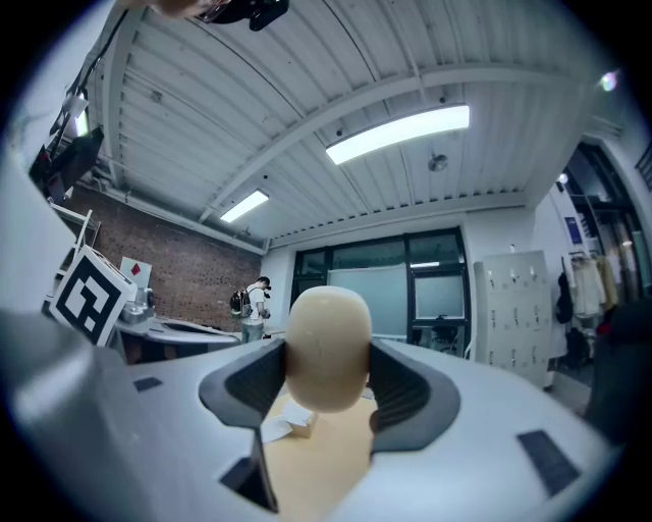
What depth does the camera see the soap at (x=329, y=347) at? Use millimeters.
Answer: Around 85 mm
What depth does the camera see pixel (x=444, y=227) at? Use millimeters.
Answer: Around 2161 mm
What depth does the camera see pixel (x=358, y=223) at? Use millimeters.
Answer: Around 2647 mm
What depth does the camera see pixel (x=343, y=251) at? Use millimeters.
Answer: Around 3214 mm
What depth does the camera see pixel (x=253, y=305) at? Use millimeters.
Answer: Around 2258 mm
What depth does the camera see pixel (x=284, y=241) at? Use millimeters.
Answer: Around 3595 mm
